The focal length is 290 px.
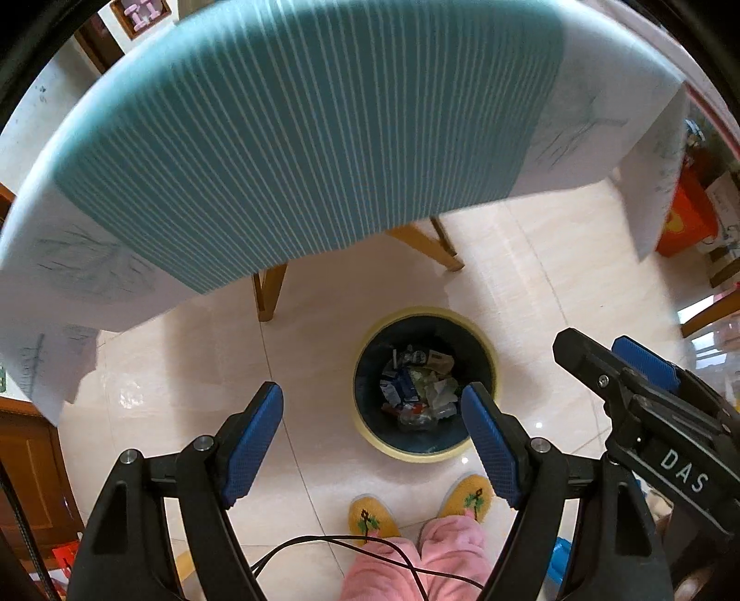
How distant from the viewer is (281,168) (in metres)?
0.11

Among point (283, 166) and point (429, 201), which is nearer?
point (283, 166)

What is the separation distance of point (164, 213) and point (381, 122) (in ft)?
0.35

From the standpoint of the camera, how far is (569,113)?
0.10 meters

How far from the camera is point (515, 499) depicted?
0.192 feet

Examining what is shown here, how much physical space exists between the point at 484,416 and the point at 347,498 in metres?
0.65

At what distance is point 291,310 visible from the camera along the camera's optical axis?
0.71m

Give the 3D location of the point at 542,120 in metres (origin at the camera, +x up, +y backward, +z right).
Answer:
(0.105, -0.107, 0.095)

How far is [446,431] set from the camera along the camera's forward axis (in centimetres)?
47.7

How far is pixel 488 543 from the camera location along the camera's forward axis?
501mm

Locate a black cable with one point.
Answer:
(352, 550)

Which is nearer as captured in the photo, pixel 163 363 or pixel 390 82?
pixel 390 82

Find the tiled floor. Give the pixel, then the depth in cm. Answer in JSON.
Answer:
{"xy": [546, 287], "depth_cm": 66.0}

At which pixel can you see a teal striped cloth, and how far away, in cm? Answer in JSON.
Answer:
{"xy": [295, 138], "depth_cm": 9.6}

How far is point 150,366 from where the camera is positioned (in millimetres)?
715

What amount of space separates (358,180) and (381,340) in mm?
373

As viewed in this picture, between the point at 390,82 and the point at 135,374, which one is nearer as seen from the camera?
the point at 390,82

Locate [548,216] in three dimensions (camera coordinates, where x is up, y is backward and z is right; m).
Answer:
(0.294, -0.712, 0.551)

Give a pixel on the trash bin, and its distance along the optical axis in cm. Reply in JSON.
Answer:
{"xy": [424, 384], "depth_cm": 58.1}

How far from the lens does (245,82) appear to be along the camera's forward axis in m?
0.07

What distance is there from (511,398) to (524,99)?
0.65 metres
